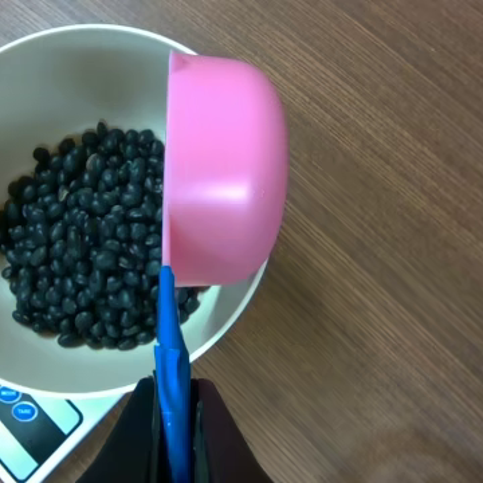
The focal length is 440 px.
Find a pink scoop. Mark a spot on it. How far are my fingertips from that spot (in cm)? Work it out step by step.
Where the fingertips would meet: at (177, 400), depth ≈ 9.5 cm
Pink scoop: at (226, 152), depth ≈ 12.4 cm
Forward = object depth - fingertip depth = 12.4 - 9.5 = 2.9 cm
Right of the fingertips ≈ 1.4 cm
Down from the fingertips ≈ -6.0 cm
Total distance = sqrt(forward^2 + right^2 + down^2) = sqrt(2.9^2 + 1.4^2 + (-6.0)^2) = 6.8 cm
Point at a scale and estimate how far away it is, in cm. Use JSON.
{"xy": [23, 428], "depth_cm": 25.0}
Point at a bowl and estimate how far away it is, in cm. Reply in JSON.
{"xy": [79, 74], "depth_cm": 22.4}
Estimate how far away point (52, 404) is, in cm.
24.9
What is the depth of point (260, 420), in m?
0.261
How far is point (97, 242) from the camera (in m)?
0.224
